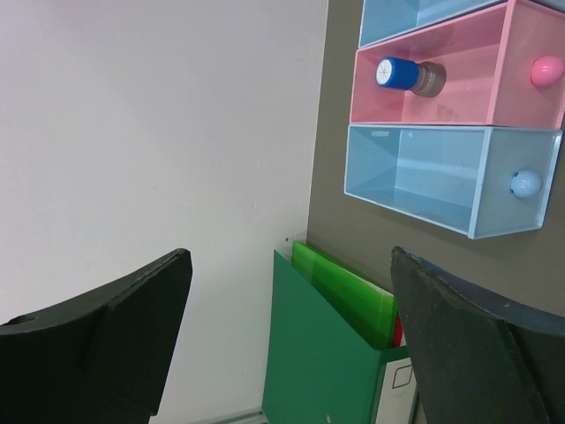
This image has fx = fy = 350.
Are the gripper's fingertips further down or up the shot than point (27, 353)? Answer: Up
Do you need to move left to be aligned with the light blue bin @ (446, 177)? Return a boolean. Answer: False
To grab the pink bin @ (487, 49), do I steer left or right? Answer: Right
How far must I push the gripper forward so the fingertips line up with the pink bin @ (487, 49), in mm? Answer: 215 mm
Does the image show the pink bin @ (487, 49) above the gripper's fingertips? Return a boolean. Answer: True
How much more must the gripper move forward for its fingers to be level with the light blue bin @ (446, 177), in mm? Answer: 163 mm
